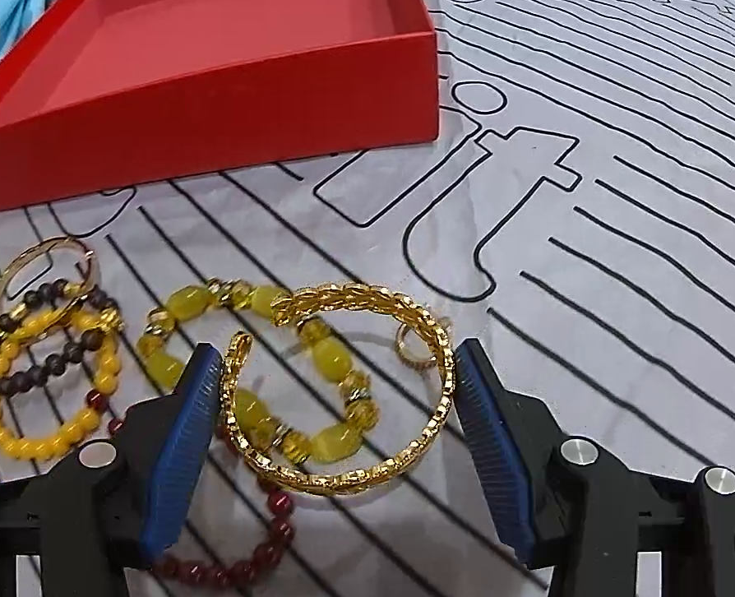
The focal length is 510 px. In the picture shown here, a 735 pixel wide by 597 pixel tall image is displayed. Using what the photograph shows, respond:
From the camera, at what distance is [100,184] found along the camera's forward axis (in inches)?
8.02

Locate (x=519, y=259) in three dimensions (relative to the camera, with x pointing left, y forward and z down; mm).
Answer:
(-52, 168, -12)

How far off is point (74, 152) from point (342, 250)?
0.125 m

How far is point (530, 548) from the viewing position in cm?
6.7

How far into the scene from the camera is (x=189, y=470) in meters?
0.089

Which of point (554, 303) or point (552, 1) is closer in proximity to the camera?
point (554, 303)

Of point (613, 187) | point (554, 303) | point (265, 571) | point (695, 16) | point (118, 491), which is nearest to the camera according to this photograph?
point (118, 491)

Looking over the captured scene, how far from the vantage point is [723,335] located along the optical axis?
0.140 m

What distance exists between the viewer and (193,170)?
20.2 centimetres

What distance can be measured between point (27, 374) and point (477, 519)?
5.99 inches

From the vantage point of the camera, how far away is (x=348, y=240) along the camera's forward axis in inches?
7.10

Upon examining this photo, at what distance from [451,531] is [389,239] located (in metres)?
0.100

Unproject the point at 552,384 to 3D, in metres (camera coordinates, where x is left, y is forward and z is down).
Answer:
(-0.054, 0.143, 0.026)

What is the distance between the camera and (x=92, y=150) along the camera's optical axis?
18.6 cm

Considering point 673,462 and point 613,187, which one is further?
point 613,187

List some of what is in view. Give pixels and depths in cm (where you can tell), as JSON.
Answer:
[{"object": "gold leaf-pattern cuff", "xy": [353, 392], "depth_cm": 14.5}, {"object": "pale yellow stone bracelet", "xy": [255, 335]}, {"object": "striped bedsheet", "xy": [666, 302], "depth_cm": 15.1}]

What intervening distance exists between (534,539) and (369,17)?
0.288 meters

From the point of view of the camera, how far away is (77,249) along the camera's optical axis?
193 millimetres
